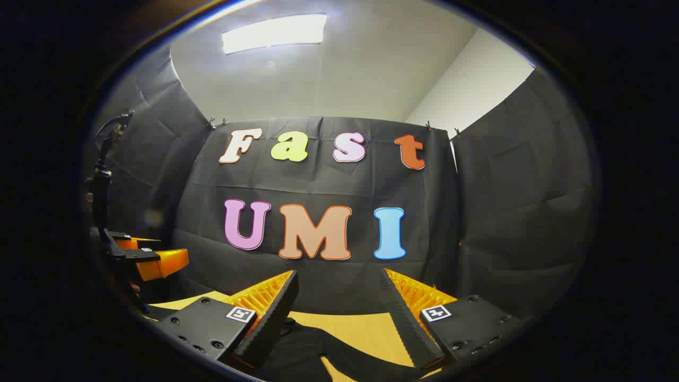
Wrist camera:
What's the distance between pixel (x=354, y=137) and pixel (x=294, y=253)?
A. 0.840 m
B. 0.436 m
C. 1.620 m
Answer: A
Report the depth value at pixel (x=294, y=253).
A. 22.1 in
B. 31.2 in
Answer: B
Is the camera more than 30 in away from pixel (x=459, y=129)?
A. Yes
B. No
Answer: A
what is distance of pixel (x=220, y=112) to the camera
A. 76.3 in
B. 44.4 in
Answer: A
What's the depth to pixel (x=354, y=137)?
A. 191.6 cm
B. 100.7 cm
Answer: B
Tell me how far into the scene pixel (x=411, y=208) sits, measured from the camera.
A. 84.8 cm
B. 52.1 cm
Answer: A
